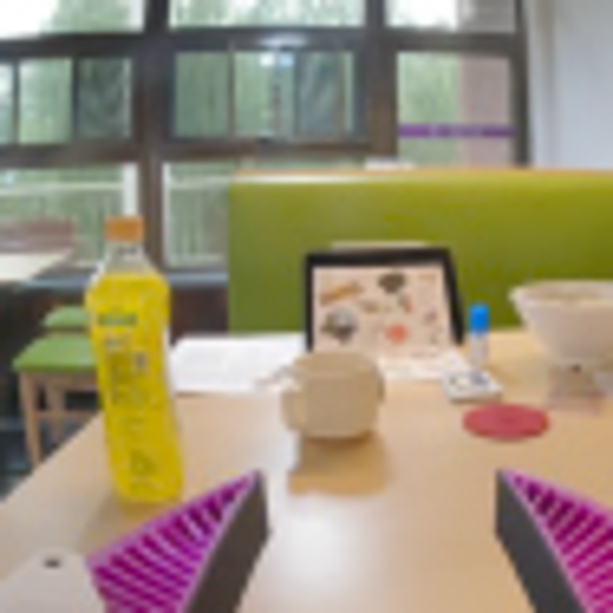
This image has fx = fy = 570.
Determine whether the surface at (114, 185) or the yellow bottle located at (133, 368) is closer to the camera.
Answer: the yellow bottle located at (133, 368)
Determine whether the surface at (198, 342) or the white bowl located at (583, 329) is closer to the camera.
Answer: the white bowl located at (583, 329)
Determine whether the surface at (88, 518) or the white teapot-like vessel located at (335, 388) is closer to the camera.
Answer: the surface at (88, 518)
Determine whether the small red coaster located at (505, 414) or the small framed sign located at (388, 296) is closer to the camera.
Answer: the small red coaster
